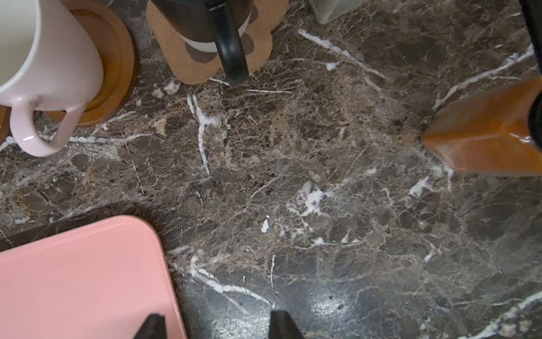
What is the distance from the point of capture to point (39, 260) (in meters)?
0.243

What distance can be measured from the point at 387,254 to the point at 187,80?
0.746 ft

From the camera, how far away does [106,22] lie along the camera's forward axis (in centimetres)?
23.8

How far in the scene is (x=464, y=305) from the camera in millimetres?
282

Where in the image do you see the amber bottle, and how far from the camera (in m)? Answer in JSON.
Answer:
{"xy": [489, 135], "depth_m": 0.207}

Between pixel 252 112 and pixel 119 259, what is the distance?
0.583ft

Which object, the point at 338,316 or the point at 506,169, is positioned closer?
the point at 506,169

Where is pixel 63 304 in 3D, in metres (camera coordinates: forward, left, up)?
(0.246, 0.198, -0.121)

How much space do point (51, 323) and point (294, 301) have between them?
0.230 metres

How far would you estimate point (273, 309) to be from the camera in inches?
10.53

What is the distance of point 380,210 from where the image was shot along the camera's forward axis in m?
0.274

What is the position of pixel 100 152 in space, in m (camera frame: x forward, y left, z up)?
(0.250, 0.163, 0.014)

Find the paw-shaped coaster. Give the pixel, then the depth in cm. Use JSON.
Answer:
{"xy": [270, 19], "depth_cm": 25.7}

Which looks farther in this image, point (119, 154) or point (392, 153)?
point (392, 153)

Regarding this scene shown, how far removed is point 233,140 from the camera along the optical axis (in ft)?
0.859

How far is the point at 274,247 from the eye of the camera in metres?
0.266

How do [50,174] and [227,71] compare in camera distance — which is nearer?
[227,71]

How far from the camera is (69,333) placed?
0.247m

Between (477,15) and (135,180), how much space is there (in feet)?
1.070
